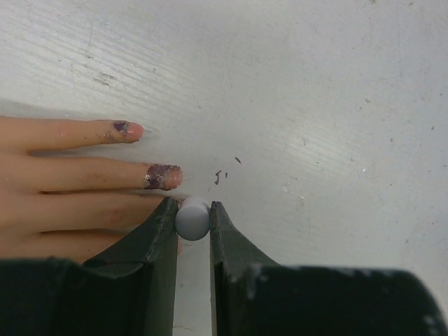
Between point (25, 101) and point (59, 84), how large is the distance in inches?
0.71

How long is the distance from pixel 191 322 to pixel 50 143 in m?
0.138

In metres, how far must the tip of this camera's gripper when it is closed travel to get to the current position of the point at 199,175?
0.032

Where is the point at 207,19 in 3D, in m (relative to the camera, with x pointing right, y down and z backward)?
(-0.009, -0.081, -0.167)

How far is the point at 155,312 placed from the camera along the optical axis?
7.3 centimetres

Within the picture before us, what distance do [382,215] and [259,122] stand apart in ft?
0.408

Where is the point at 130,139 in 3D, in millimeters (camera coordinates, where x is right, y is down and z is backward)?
(-46, -14, -145)

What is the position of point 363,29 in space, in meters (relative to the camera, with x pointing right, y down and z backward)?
(0.091, -0.090, -0.203)

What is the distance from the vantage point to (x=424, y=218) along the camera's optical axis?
248 millimetres

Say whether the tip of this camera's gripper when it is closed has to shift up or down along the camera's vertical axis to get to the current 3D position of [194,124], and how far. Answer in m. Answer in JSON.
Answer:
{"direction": "up", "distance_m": 0.043}

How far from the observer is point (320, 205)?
21.1 centimetres

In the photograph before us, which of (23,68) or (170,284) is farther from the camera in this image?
(23,68)

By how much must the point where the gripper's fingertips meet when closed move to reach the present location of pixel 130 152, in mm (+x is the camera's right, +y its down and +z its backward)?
(-36, -27, -13)

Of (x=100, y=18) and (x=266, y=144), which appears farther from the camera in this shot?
(x=266, y=144)

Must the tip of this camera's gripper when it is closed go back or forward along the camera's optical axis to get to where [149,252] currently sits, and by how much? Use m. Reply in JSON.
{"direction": "back", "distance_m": 0.067}

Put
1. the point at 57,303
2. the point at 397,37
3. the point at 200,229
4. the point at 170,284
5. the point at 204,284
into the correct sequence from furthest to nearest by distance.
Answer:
the point at 397,37, the point at 204,284, the point at 200,229, the point at 170,284, the point at 57,303

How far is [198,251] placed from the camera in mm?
184

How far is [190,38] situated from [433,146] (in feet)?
0.658

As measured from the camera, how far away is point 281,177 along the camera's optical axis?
0.197 meters

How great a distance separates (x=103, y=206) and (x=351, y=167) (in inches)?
6.51

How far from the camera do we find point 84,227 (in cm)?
13.7

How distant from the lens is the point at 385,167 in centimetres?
22.6

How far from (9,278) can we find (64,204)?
10.8 cm

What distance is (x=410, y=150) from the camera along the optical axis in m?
0.232

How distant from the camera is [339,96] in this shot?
0.204 meters

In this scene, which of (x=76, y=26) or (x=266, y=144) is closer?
(x=76, y=26)

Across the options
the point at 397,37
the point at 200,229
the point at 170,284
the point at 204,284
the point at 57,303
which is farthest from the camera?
the point at 397,37
